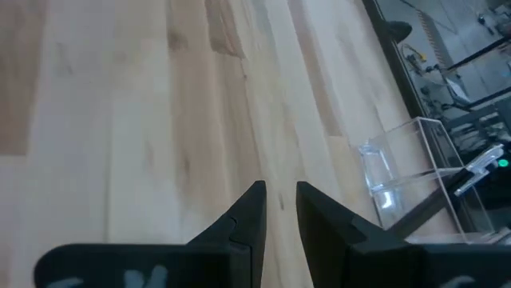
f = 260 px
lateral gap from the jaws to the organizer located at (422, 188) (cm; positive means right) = 16.3
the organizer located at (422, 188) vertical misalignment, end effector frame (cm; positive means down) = 8.1
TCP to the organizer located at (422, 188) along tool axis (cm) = 14.1
